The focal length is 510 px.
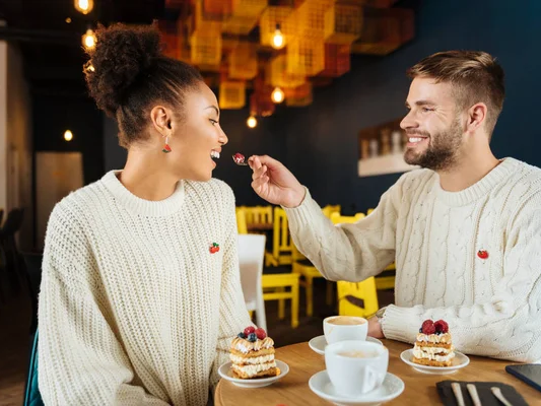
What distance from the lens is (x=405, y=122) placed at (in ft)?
5.25

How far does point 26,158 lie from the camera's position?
11675mm

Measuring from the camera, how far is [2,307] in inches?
225

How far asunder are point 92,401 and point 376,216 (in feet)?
3.61

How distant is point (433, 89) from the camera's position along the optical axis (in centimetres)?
155

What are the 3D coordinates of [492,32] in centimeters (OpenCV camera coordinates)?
(205, -157, 465)

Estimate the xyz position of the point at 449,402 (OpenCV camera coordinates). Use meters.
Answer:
(0.32, 0.35, 0.90)

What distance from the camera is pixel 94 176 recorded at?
12715mm

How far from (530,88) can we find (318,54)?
2.68 meters

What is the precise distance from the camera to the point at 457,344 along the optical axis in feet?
4.01

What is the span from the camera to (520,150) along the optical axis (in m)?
4.29

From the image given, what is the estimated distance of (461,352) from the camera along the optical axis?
3.98 feet

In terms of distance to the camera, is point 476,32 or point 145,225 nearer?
point 145,225

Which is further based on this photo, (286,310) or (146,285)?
(286,310)

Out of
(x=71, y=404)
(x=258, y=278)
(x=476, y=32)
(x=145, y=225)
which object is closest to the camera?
(x=71, y=404)

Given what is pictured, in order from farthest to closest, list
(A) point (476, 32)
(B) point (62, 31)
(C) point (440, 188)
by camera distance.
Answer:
(B) point (62, 31), (A) point (476, 32), (C) point (440, 188)

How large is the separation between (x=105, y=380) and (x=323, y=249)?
79cm

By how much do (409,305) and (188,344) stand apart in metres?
0.71

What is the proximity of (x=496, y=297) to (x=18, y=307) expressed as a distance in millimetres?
5639

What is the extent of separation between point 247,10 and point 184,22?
60.3 inches

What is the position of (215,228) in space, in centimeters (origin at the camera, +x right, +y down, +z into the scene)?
(-16, 7, 146)

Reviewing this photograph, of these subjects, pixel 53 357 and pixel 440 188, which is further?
pixel 440 188

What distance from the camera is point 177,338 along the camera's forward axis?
53.3 inches
